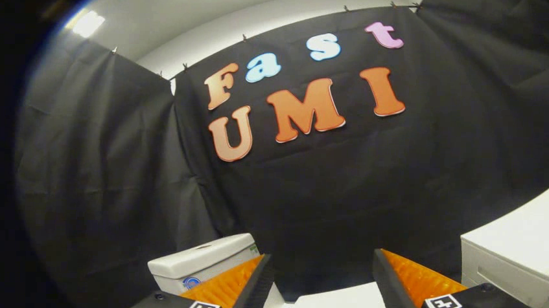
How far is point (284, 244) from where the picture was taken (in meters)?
1.128

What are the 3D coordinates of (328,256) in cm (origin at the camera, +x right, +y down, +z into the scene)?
(27.7, 65.3, 101.9)

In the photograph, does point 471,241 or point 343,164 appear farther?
point 343,164

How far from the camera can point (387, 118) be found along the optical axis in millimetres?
951

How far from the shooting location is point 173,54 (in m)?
1.730

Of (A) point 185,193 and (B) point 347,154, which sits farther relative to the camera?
(A) point 185,193

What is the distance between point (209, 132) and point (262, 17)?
1142 mm

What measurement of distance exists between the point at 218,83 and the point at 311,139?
2.662ft

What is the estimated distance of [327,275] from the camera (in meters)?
1.016

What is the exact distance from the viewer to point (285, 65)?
119.9cm

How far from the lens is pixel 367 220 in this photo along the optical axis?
3.114ft

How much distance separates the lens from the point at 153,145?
4.076ft

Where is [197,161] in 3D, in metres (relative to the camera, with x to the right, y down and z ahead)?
(-0.522, 0.047, 1.364)

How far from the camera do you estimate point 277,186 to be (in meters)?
1.154

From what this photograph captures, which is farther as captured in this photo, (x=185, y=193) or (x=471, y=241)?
(x=185, y=193)

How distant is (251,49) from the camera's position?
1.315 m

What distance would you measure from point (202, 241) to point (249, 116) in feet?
3.064

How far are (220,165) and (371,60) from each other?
114.6cm

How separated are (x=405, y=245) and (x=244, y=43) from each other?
71.09 inches

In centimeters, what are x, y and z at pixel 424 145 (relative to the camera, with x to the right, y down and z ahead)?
(73.6, -6.7, 86.4)

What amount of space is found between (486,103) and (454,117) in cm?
26.4
